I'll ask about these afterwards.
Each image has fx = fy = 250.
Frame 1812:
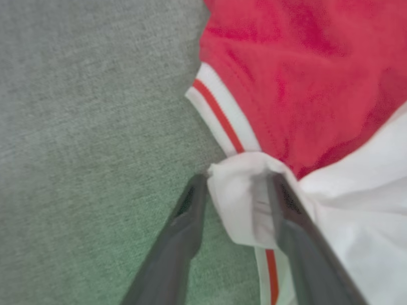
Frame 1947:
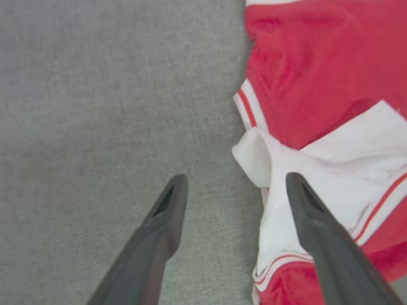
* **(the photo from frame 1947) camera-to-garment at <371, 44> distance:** 5.9 inches
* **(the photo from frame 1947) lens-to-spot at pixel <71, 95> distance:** 6.9 inches
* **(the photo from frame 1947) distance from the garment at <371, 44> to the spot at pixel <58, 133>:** 8.7 inches
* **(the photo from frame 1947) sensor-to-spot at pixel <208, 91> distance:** 6.7 inches
